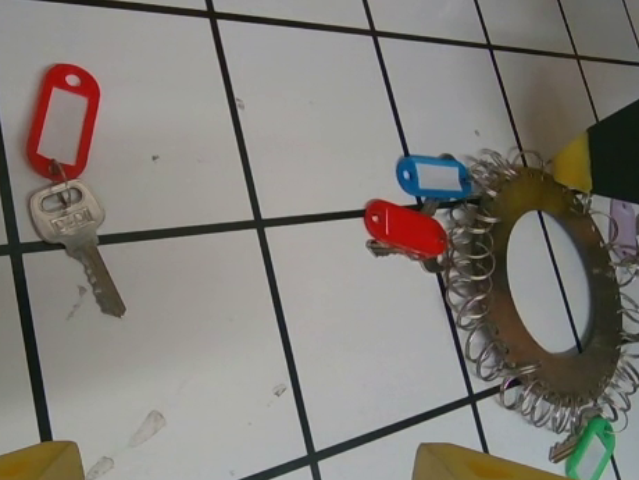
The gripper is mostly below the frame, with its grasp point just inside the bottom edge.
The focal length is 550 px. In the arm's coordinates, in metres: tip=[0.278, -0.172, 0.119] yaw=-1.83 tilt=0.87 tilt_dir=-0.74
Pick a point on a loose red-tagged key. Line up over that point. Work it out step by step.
Loose red-tagged key: pixel (64, 125)
Going straight down, the gripper lands at: (91, 447)
Offset right in the picture ≈ -0.020 m
Offset up in the picture ≈ 0.115 m
Picture right, in the arm's axes = (cos(yaw), sin(yaw)) = (cos(-1.83), sin(-1.83)) = (-0.256, -0.967)
Picture up, in the arm's axes = (-sin(yaw), cos(yaw)) = (0.967, -0.256)
Move = offset right × picture right + offset up × picture up = -0.020 × (-0.256, -0.967) + 0.115 × (0.967, -0.256) = (0.116, -0.010) m
Goal = tip + move = (0.278, -0.172) + (0.116, -0.010) = (0.394, -0.182) m
Length of the move = √(0.116² + (-0.010)²) = 0.116 m
Lined up before the move (within 0.02 m)? 0.116 ≥ 0.02, so no
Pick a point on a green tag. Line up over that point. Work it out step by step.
Green tag: pixel (589, 450)
Going straight down, the gripper lands at: (91, 447)
Offset right in the picture ≈ 0.275 m
Offset up in the picture ≈ -0.006 m
Picture right, in the arm's axes = (cos(yaw), sin(yaw)) = (cos(-1.83), sin(-1.83)) = (-0.256, -0.967)
Picture up, in the arm's axes = (-sin(yaw), cos(yaw)) = (0.967, -0.256)
Move = offset right × picture right + offset up × picture up = 0.275 × (-0.256, -0.967) + (-0.006) × (0.967, -0.256) = (-0.076, -0.264) m
Goal = tip + move = (0.278, -0.172) + (-0.076, -0.264) = (0.202, -0.436) m
Length of the move = √((-0.076)² + (-0.264)²) = 0.275 m
Lined up before the move (within 0.02 m)? 0.275 ≥ 0.02, so no
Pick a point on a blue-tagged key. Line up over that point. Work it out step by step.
Blue-tagged key: pixel (434, 177)
Going straight down, the gripper lands at: (91, 447)
Offset right in the picture ≈ 0.171 m
Offset up in the picture ≈ 0.135 m
Picture right, in the arm's axes = (cos(yaw), sin(yaw)) = (cos(-1.83), sin(-1.83)) = (-0.256, -0.967)
Picture up, in the arm's axes = (-sin(yaw), cos(yaw)) = (0.967, -0.256)
Move = offset right × picture right + offset up × picture up = 0.171 × (-0.256, -0.967) + 0.135 × (0.967, -0.256) = (0.087, -0.200) m
Goal = tip + move = (0.278, -0.172) + (0.087, -0.200) = (0.365, -0.372) m
Length of the move = √(0.087² + (-0.200)²) = 0.218 m
Lined up before the move (within 0.02 m)? 0.218 ≥ 0.02, so no
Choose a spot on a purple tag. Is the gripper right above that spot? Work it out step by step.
Purple tag: pixel (625, 226)
Going straight down, the gripper lands at: (91, 447)
Offset right in the picture ≈ 0.353 m
Offset up in the picture ≈ 0.139 m
Picture right, in the arm's axes = (cos(yaw), sin(yaw)) = (cos(-1.83), sin(-1.83)) = (-0.256, -0.967)
Picture up, in the arm's axes = (-sin(yaw), cos(yaw)) = (0.967, -0.256)
Move = offset right × picture right + offset up × picture up = 0.353 × (-0.256, -0.967) + 0.139 × (0.967, -0.256) = (0.044, -0.377) m
Goal = tip + move = (0.278, -0.172) + (0.044, -0.377) = (0.322, -0.549) m
Length of the move = √(0.044² + (-0.377)²) = 0.380 m
Lined up (within 0.02 m)? 0.380 ≥ 0.02, so no
